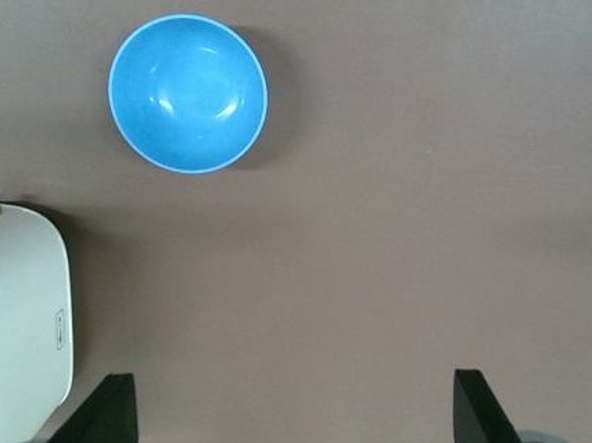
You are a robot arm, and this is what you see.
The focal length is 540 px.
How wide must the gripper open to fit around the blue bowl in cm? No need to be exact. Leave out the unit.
13
